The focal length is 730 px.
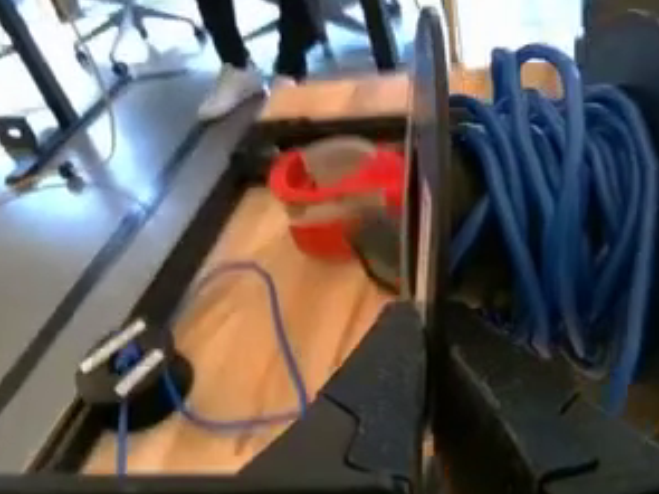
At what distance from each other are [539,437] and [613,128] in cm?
7.8

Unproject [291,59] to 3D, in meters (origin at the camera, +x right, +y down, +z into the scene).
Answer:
(-0.146, -0.733, 2.803)

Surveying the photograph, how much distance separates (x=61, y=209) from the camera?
2.703 m

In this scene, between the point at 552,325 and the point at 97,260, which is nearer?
the point at 552,325

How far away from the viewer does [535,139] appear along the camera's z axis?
12.5 centimetres

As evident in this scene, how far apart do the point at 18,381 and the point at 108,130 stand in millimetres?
1469

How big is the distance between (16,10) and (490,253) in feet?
10.660

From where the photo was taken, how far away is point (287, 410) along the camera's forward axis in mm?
449

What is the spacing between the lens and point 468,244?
0.398 ft

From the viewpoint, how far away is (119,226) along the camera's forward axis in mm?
2488

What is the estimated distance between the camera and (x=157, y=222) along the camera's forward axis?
243.0 cm

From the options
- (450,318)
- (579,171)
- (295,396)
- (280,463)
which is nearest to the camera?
(280,463)

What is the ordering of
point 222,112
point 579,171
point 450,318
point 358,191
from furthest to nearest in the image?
point 222,112 → point 358,191 → point 579,171 → point 450,318

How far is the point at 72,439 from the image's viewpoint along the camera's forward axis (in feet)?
1.499

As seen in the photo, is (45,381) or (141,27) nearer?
(45,381)

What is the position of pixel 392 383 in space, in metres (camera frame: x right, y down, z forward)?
(0.007, 0.015, 0.078)

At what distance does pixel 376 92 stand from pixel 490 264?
0.617 meters

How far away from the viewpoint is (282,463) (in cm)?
6.2

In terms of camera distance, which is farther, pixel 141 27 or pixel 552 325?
pixel 141 27

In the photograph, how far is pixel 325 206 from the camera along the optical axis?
0.513 meters

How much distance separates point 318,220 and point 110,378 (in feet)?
0.573

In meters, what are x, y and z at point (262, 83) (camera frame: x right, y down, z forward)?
(-0.278, -0.683, 3.011)

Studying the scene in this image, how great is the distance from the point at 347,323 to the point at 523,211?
0.377m
